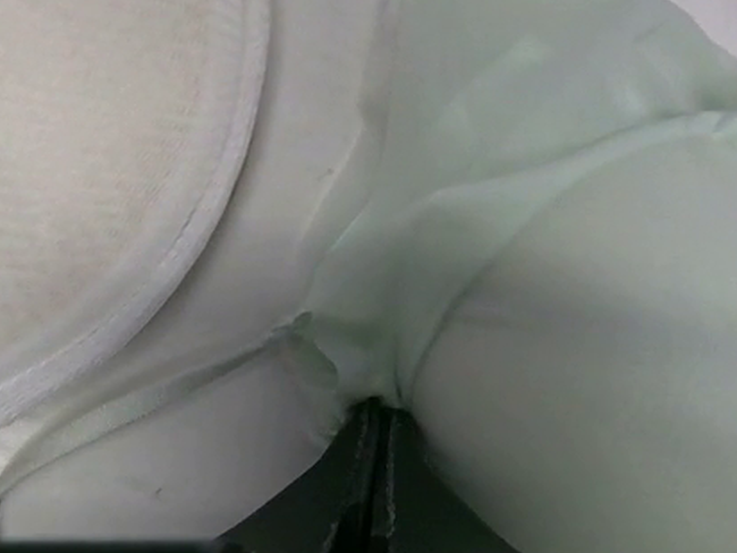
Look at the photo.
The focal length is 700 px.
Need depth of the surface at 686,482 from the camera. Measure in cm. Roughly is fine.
13
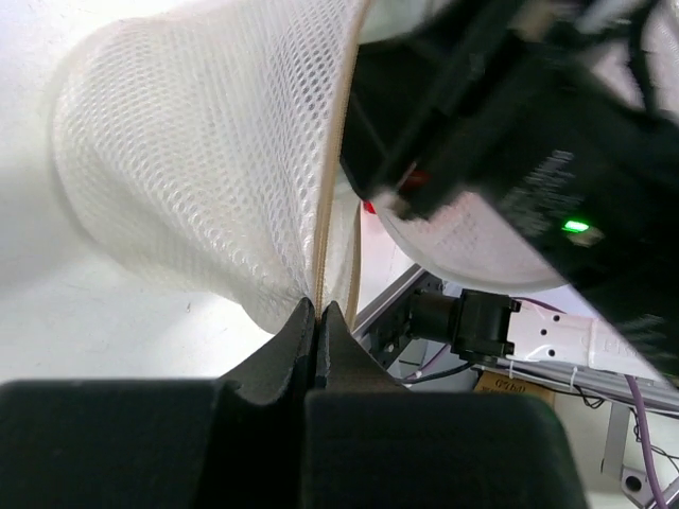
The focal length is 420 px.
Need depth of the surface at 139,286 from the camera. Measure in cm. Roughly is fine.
25
